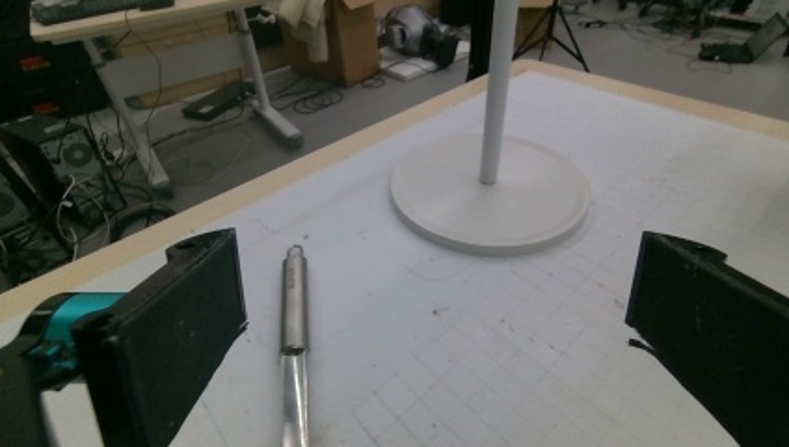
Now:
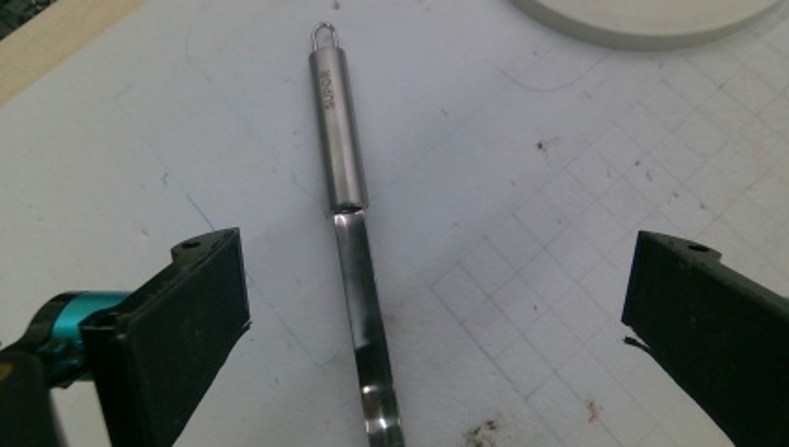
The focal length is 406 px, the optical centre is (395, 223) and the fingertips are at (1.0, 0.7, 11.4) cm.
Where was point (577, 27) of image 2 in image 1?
[455, 244]
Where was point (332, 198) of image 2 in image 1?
[283, 343]
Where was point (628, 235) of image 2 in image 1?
[500, 368]
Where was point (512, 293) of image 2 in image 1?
[416, 414]
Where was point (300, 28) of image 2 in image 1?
[280, 248]
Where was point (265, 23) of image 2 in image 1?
[257, 245]
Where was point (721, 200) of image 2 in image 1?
[563, 342]
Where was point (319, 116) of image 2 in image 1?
[283, 294]
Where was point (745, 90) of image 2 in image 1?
[565, 276]
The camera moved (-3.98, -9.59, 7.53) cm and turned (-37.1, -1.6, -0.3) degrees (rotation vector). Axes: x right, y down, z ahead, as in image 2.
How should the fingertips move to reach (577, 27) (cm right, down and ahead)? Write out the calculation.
Match in image 1: (455, 244)
Lens distortion: small
Corrected for the turn = (455, 244) rotated by (37.1, 1.6, 0.3) degrees = (481, -53)
Parallax in x = 481 - 577 = -96 px
Pixels from centre = 481 - 395 = 86 px
Depth = (focal length · move right - pixels from centre · move ahead) / parallax = (406 · (-3.98) - 86 · 7.53) / (-96) = (-1615.88 - 647.58) / (-96) = -2263.46 / (-96) = 23.6 cm
Right of the camera ≈ 10.7 cm
Down from the camera ≈ -11.6 cm
Offset = (right, down, depth) - fingertips = (10.7, -11.6, 23.6) - (1.0, 0.7, 11.4) = (9.7, -12.3, 12.2) cm
If I closed now, would that point be between the fingertips? no
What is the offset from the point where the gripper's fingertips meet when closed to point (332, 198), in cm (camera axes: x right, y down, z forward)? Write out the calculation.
Match in image 1: (283, 343)
Lens distortion: small
Corrected for the turn = (283, 343) rotated by (37.1, 1.6, 0.3) degrees = (293, 70)
Parallax in y = 70 - 198 = -128 px
Pixels from centre = 70 - 223 = -153 px
Depth = (focal length · move down - pixels from centre · move ahead) / parallax = (406 · (-9.59) - (-153) · 7.53) / (-128) = (-3893.54 - (-1152.09)) / (-128) = -2741.45 / (-128) = 21.4 cm
Right of the camera = (x - centre x) · depth / focal length = (332 - 395) · 21.4 / 406 = -3.3 cm
Down from the camera = (y - centre y) · depth / focal length = (198 - 223) · 21.4 / 406 = -1.3 cm
Offset = (right, down, depth) - fingertips = (-3.3, -1.3, 21.4) - (1.0, 0.7, 11.4) = (-4.3, -2.0, 10.0) cm
If I closed now, would that point be between the fingertips? no
